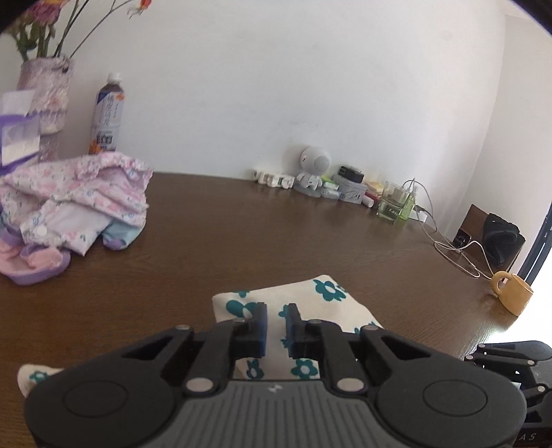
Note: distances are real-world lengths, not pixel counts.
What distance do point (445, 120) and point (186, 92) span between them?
1.089m

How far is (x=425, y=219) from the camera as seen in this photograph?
0.995 metres

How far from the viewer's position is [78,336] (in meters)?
0.147

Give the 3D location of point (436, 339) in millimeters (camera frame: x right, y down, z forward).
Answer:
(210, 118, 274)

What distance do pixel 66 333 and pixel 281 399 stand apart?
0.629 ft

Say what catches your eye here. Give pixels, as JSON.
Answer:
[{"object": "cloth", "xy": [311, 303]}, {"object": "yellow mug", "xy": [513, 289]}]

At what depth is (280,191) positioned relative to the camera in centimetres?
63.4

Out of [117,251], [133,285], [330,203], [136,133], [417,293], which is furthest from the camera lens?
[330,203]

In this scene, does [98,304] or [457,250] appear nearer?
[98,304]

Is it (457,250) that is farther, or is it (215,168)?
(457,250)

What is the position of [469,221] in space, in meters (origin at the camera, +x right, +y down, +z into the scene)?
(1.091, -0.162, 1.139)

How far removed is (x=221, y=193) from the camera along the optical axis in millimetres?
497

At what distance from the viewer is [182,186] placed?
0.480 meters

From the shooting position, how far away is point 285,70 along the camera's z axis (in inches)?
20.69

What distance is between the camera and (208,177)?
570 mm

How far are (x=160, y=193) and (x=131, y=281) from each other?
248 mm

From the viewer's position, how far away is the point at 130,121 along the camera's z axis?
1.415 feet

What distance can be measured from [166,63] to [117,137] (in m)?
0.191
